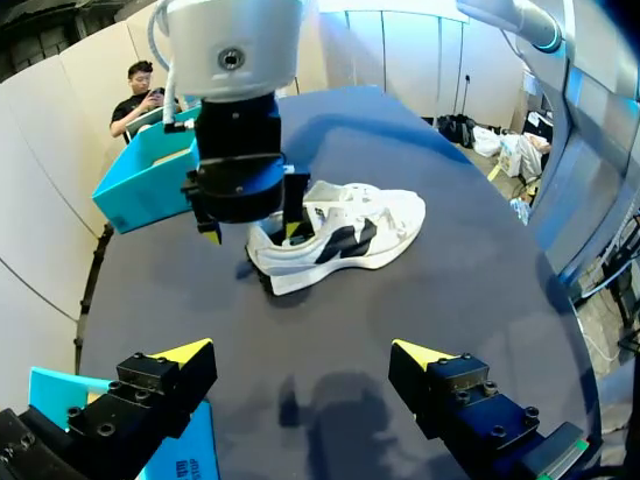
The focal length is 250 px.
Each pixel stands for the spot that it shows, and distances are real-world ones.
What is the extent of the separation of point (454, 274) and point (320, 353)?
0.239 meters

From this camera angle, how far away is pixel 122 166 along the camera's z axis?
0.524 meters

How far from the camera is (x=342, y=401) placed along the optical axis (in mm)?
254

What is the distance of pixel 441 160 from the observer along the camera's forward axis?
1.797 feet

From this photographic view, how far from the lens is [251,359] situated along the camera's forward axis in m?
0.296

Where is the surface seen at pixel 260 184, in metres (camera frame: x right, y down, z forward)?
(-0.041, -0.039, 0.167)

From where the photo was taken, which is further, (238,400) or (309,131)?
(309,131)

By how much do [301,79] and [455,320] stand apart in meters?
2.300

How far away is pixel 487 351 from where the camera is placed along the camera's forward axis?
0.867 ft

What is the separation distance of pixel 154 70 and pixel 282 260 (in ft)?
8.694

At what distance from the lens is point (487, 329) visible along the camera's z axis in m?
0.285

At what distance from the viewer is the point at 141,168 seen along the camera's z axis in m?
0.627

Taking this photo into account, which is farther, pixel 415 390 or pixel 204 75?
pixel 204 75

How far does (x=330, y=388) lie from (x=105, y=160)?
2734 millimetres

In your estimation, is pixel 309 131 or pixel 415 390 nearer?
pixel 415 390

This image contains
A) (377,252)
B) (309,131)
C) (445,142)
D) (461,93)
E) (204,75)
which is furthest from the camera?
(461,93)

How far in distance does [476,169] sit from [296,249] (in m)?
0.516

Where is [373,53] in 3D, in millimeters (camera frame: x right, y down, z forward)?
(496, -1638, 1667)

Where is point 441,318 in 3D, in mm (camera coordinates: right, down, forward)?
(174, 109, 308)

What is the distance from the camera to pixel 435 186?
0.483 meters

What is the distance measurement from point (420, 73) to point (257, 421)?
8.519 feet

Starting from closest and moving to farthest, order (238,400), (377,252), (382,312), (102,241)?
(238,400) < (382,312) < (377,252) < (102,241)

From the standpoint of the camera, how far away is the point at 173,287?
0.379 meters
